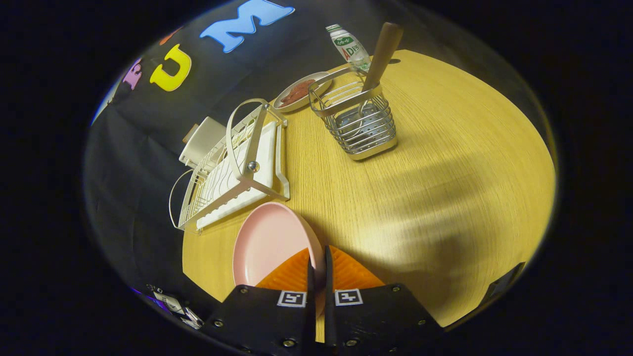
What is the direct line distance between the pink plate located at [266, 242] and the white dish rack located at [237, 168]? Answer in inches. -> 4.7 inches or so.
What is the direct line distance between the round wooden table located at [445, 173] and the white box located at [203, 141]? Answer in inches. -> 26.0 inches or so.
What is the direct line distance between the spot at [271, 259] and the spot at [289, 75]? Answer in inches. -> 26.7 inches or so.
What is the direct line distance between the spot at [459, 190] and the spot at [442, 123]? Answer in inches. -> 4.4 inches or so.
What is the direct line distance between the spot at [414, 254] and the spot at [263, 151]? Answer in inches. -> 13.6 inches or so.
